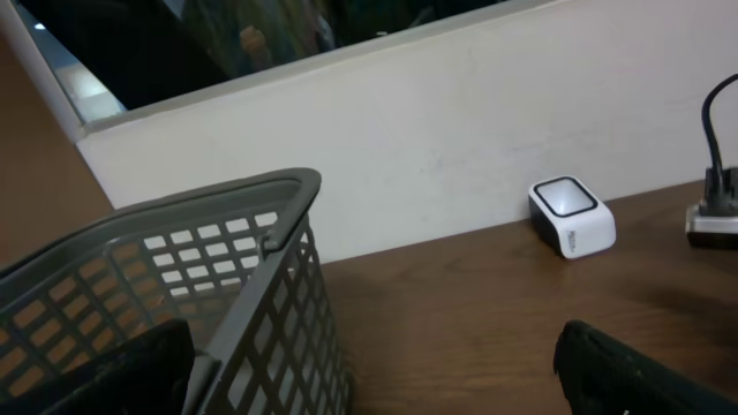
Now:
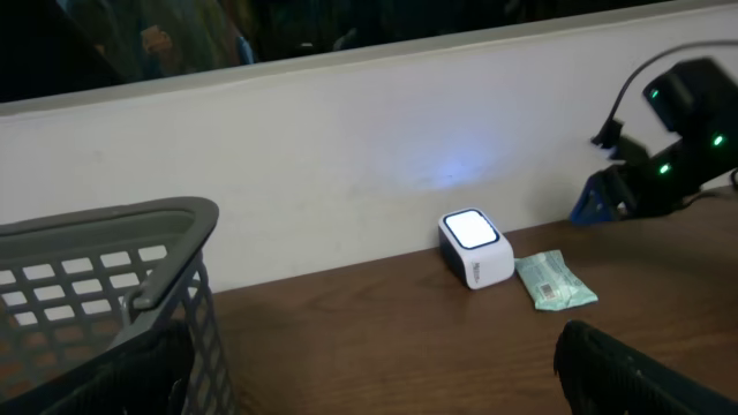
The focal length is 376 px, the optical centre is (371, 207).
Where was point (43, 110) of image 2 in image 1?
[170, 109]
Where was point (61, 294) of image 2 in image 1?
[198, 256]
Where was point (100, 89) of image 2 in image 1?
[211, 87]
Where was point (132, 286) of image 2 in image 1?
[250, 249]
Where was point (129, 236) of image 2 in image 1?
[247, 205]
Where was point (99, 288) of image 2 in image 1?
[226, 251]
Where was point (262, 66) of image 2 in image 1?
[347, 49]
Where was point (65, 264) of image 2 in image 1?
[200, 230]
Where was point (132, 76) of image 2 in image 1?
[235, 73]
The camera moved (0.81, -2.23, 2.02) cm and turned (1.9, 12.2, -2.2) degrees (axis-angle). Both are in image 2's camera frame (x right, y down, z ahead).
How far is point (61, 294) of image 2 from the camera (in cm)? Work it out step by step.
Same point in image 1: (198, 256)
Lens distortion: small
Corrected for the turn = (198, 256) rotated by (-1.9, -12.2, 2.2) degrees = (85, 267)
Disparity in y = 267 - 294 = -27 px
Pixels from centre = 267 - 207 = 60 px
Depth = (focal length * move down - pixels from centre * move ahead) / disparity = (376 * (-2.23) - 60 * 2.02) / (-27) = (-838.48 - 121.2) / (-27) = -959.68 / (-27) = 35.5 cm
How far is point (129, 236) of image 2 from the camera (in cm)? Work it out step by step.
Same point in image 1: (247, 205)
Lens distortion: small
Corrected for the turn = (247, 205) rotated by (-1.9, -12.2, 2.2) degrees = (150, 211)
Disparity in y = 211 - 236 = -25 px
Pixels from centre = 211 - 207 = 4 px
Depth = (focal length * move down - pixels from centre * move ahead) / disparity = (376 * (-2.23) - 4 * 2.02) / (-25) = (-838.48 - 8.08) / (-25) = -846.56 / (-25) = 33.9 cm
